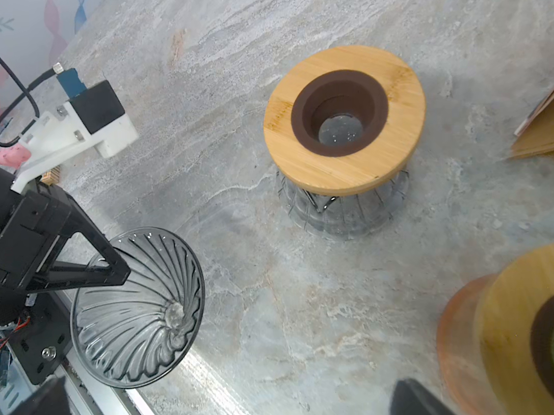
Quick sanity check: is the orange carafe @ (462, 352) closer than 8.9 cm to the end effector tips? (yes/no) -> no
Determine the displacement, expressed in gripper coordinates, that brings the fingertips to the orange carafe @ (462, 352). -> 16 cm right, then 10 cm down, then 10 cm forward
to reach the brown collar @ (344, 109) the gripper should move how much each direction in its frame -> 8 cm right, then 4 cm up, then 17 cm forward
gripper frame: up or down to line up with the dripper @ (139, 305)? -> down
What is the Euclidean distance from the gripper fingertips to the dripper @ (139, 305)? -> 21 cm
